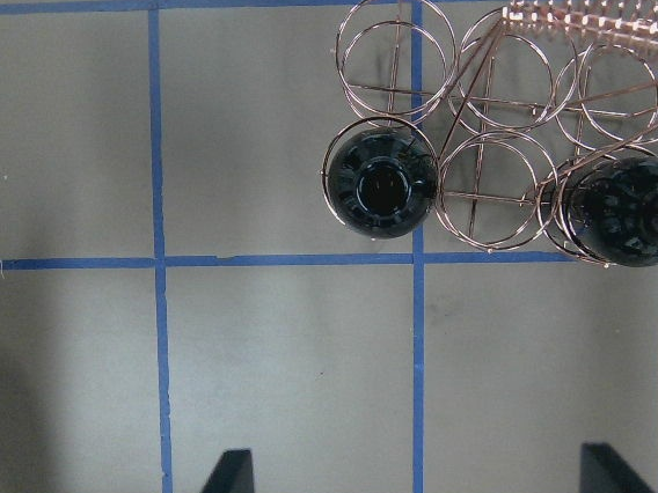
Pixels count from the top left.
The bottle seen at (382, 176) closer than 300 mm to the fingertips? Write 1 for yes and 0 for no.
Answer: 1
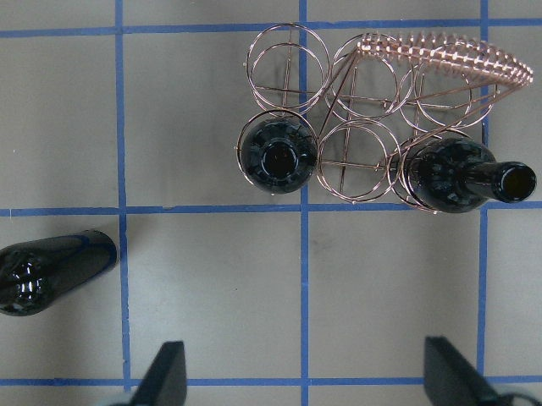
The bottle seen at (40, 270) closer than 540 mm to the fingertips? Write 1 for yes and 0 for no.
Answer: 1
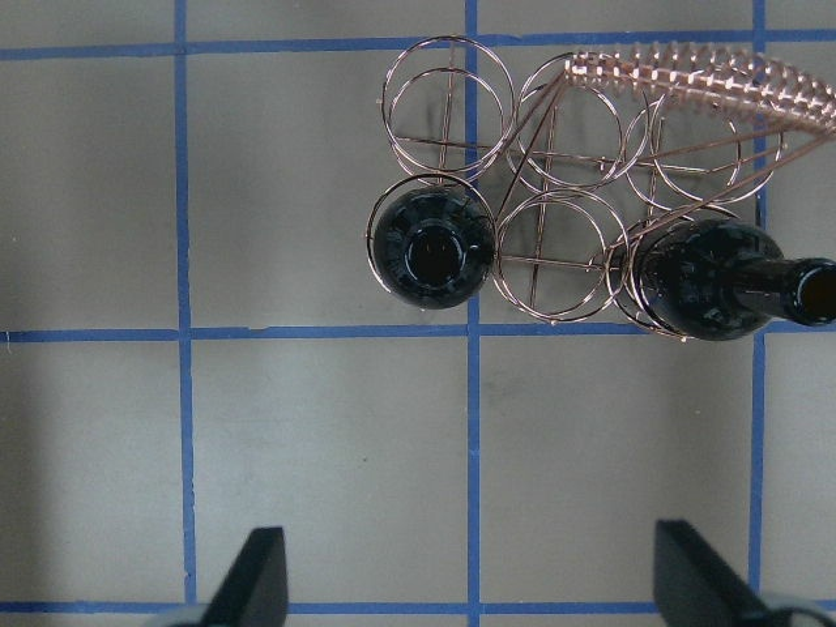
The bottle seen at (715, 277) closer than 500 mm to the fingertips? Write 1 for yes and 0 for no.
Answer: 1
